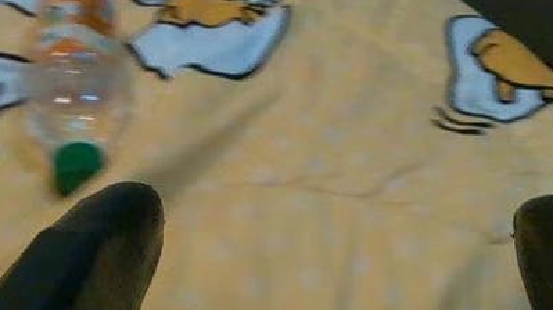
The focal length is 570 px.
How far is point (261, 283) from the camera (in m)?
0.27
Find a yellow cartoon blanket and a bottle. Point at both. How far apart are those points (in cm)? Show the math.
Yellow cartoon blanket: pixel (343, 134), depth ≈ 35.6 cm
Bottle: pixel (78, 75), depth ≈ 33.4 cm
Gap in the image plane ≈ 16.2 cm
Depth gap = 35.6 - 33.4 = 2.2 cm
Distance = sqrt(gap in the image plane^2 + depth gap^2) = sqrt(16.2^2 + 2.2^2) = 16.3 cm
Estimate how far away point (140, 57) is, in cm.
39.4
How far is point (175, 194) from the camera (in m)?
0.29
